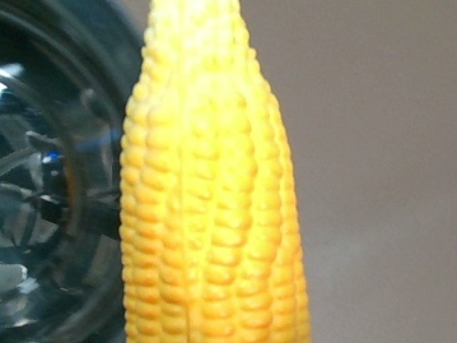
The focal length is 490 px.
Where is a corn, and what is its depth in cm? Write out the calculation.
Position in the image: (215, 299)
Edge pixels: (123, 245), (300, 236)
Apparent size = √((300 − 123)² + (245 − 236)²) = 177 px
True size ≈ 4.1 cm
Distance from the camera = focal length × true size ÷ apparent size = 490 × 4.1 ÷ 177 = 11.4 cm
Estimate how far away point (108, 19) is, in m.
0.237
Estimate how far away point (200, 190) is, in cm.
10.6
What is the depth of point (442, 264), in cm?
39.6
